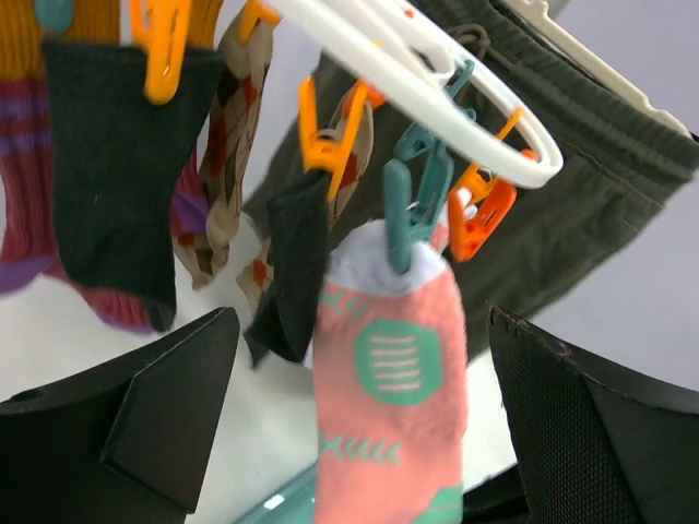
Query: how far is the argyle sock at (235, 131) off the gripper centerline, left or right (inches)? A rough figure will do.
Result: left: 3 in
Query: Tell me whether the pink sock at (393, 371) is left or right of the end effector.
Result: right
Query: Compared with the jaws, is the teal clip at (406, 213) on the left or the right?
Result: right
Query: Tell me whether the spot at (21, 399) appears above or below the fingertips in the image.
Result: below
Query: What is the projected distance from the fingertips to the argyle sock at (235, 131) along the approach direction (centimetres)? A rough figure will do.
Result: 17 cm
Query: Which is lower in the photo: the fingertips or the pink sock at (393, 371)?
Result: the pink sock at (393, 371)
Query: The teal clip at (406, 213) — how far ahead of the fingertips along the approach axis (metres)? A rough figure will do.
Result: 0.06 m
